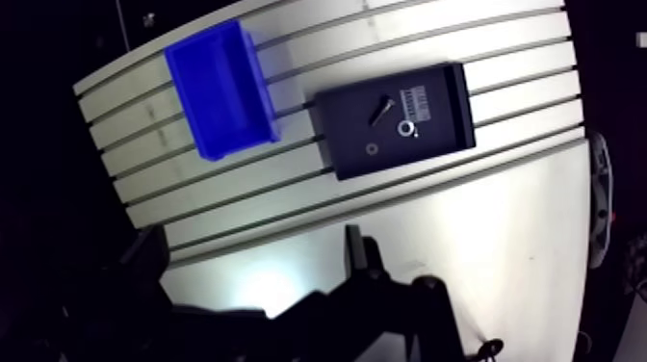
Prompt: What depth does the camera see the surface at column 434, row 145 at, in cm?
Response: It's about 52.2 centimetres away.

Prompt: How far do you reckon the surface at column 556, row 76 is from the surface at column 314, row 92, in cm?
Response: That's roughly 39.1 centimetres.

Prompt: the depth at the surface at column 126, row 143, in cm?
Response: The camera is 52.6 centimetres from the surface at column 126, row 143.

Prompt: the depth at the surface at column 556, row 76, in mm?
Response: Around 484 millimetres.

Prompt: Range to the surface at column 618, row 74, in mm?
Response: Around 1277 millimetres.

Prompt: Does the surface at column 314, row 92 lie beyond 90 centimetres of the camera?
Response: no

